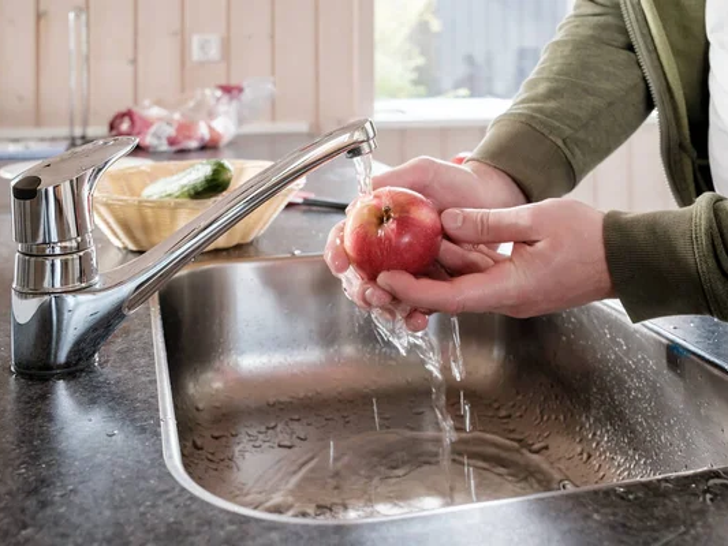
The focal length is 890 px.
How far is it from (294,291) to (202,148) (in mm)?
1213

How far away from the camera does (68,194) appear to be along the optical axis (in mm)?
691

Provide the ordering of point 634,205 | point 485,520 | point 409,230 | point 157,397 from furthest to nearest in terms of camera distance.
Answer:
point 634,205 > point 409,230 > point 157,397 > point 485,520

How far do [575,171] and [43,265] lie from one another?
2.21 feet

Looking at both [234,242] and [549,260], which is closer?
[549,260]

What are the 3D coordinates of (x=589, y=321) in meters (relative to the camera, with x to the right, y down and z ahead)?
(0.26, 0.06, 1.01)

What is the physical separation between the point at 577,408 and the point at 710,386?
0.24m

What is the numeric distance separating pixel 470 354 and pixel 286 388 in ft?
0.81

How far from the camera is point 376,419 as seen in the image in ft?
3.49

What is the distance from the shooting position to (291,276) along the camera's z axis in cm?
118

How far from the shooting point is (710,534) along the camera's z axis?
472 millimetres

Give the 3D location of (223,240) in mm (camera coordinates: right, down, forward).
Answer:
(-189, -43, 1201)

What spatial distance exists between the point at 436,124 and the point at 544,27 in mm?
641

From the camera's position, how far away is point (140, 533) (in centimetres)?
48

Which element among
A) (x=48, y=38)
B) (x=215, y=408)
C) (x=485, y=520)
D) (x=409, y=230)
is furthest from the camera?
(x=48, y=38)

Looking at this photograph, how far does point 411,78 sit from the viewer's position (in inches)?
122

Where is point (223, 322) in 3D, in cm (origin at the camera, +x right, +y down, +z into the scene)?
(-18, 6, 115)

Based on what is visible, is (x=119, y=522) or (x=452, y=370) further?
(x=452, y=370)

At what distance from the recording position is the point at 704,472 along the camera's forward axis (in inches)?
21.2

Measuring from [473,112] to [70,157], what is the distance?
2.40 meters

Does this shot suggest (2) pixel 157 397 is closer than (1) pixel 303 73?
Yes

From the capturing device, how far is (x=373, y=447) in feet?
3.26

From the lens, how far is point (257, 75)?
2717mm
